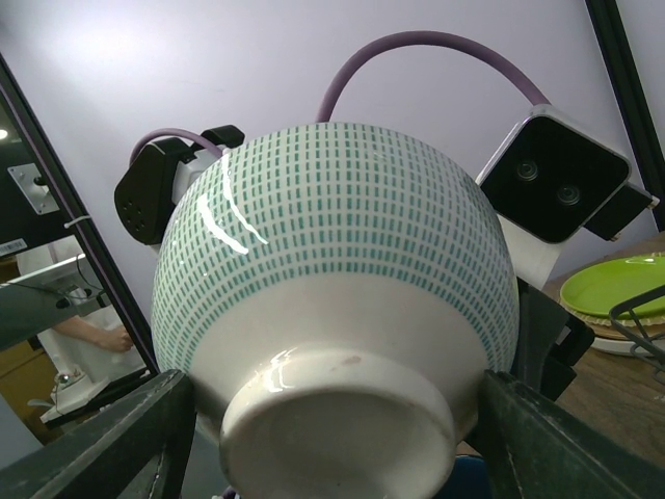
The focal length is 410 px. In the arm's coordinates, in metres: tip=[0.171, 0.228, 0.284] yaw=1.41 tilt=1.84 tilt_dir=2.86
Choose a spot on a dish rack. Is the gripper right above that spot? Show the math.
Dish rack: pixel (629, 306)
Where the gripper would land: (337, 395)
Error right in the image ≈ 0.224 m
Error up in the image ≈ 0.266 m
Image right, in the arm's axes = (cos(yaw), sin(yaw)) = (cos(1.41), sin(1.41)) = (0.160, 0.987)
Image up, in the arm's axes = (-sin(yaw), cos(yaw)) = (-0.987, 0.160)
Move = error right * image right + error up * image up = 0.224 * (0.160, 0.987) + 0.266 * (-0.987, 0.160) = (-0.227, 0.264) m
Target = tip + move = (0.171, 0.228) + (-0.227, 0.264) = (-0.056, 0.492) m
Distance to move = sqrt((-0.227)^2 + 0.264^2) = 0.348 m
Lined up (within 0.02 m)? 0.348 >= 0.02, so no
